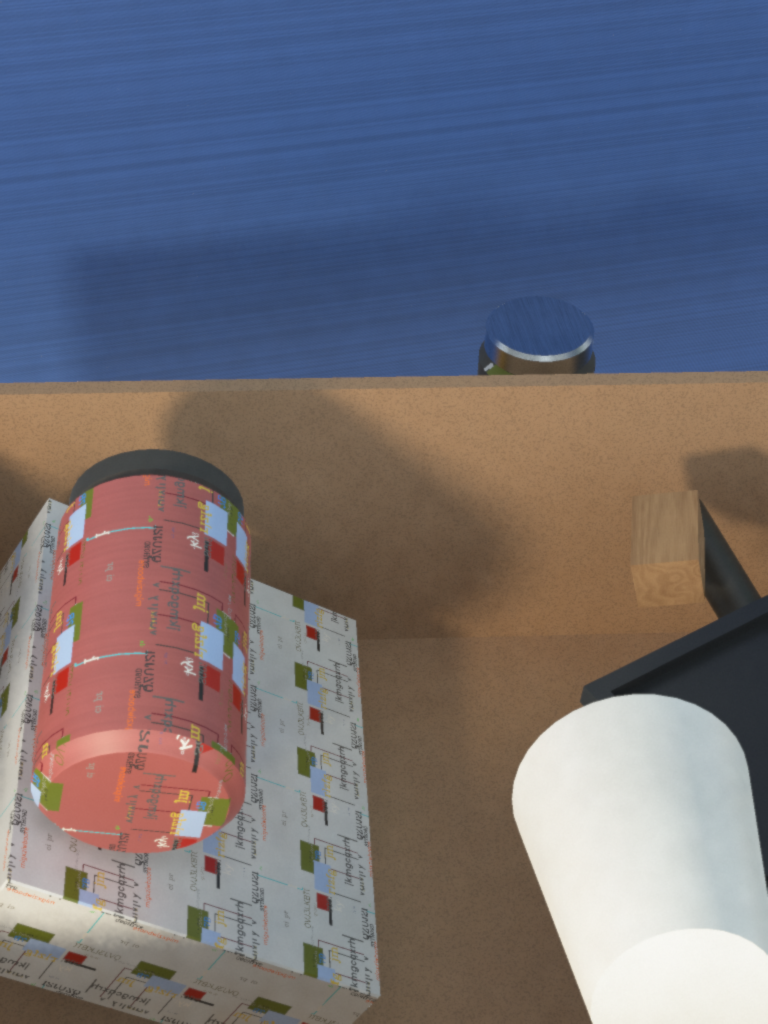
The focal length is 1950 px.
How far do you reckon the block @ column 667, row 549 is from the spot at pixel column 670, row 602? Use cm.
2.6
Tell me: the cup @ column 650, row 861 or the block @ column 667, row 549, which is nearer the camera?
cup
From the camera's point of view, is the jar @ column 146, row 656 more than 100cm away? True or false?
false
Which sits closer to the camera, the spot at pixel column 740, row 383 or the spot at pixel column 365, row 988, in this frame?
spot at pixel column 365, row 988
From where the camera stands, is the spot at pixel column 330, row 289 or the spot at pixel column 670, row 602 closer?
spot at pixel column 670, row 602
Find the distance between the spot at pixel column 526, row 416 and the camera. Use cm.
93.2
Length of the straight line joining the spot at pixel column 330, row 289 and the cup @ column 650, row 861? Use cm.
58.5
